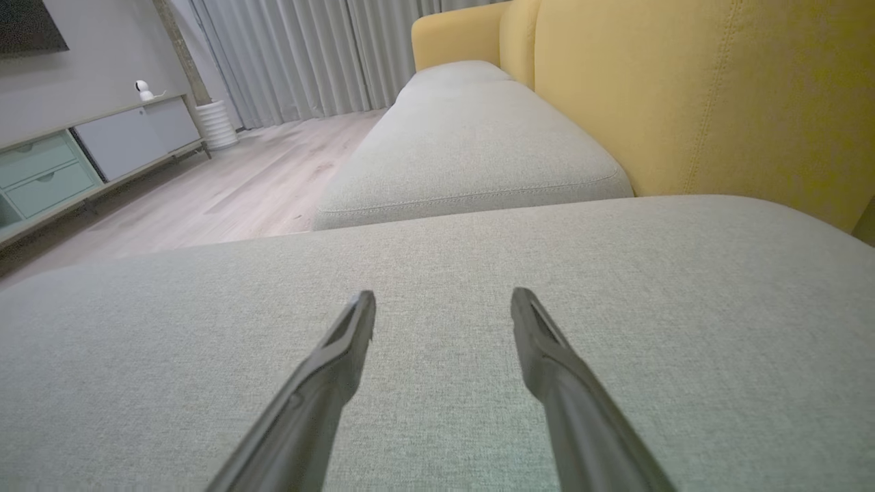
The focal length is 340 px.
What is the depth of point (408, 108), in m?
1.06
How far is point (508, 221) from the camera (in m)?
0.36
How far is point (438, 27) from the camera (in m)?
2.31
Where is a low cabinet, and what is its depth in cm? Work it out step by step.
Pixel: (68, 164)
Endpoints: (69, 125), (102, 192)
Size in pixels = sqrt((102 - 69)**2 + (192 - 125)**2) = 75 px
True size ~ 36.7 cm
Distance from the camera = focal length * true size / size in pixels = 340 * 36.7 / 75 = 166.4 cm
